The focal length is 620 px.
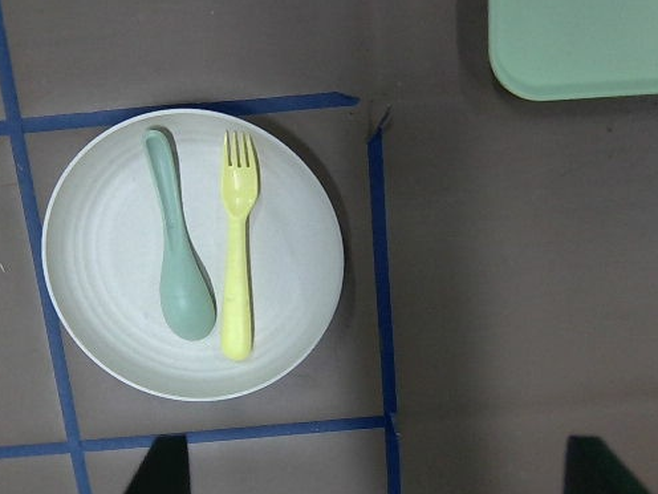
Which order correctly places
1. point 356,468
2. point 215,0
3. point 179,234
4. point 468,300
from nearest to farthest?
point 215,0, point 179,234, point 468,300, point 356,468

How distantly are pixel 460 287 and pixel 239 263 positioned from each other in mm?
160

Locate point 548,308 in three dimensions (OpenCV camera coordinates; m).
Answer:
(0.161, 0.045, 0.457)

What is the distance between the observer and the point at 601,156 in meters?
0.431

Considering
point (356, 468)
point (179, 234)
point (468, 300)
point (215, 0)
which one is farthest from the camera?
point (356, 468)

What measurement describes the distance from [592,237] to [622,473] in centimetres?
35.4

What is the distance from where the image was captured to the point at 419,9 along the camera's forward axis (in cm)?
40.2

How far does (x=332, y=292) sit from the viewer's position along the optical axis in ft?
1.407

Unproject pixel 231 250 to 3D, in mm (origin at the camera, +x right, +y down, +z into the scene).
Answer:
(-67, 2, 427)

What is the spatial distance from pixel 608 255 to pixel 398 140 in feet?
0.573

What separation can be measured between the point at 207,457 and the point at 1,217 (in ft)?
0.761

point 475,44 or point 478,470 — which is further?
point 478,470

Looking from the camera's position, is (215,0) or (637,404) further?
(637,404)

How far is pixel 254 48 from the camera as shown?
405 mm

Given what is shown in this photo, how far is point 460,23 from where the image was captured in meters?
0.405

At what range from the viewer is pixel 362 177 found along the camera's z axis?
1.407 ft

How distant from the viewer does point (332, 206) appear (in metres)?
0.433

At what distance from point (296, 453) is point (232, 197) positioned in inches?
8.15

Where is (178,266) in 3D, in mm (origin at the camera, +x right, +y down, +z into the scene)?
(-104, 13, 428)

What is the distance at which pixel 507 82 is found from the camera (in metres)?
0.411

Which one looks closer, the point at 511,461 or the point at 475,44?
the point at 475,44

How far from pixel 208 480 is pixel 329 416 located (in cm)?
10.8

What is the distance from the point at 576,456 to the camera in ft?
0.432
